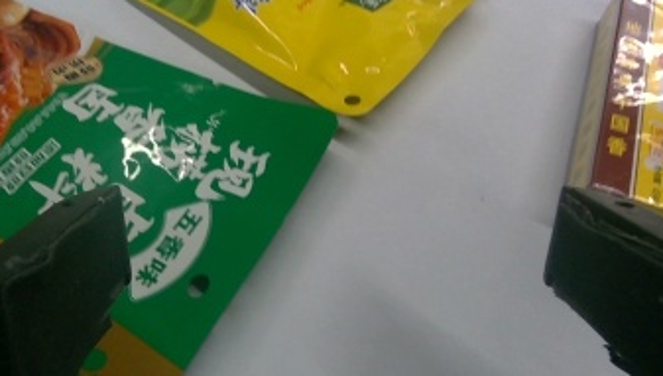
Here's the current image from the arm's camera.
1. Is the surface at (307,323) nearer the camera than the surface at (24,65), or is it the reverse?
The surface at (307,323).
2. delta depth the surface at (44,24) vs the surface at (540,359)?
2.9 inches.
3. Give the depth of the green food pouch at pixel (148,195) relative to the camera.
6.4 inches.
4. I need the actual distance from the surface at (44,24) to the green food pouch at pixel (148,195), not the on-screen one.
5.4 inches.
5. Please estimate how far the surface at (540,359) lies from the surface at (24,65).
9.8 inches.
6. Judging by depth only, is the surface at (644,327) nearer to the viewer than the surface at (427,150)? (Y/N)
Y.
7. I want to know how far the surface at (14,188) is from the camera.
6.3 inches.
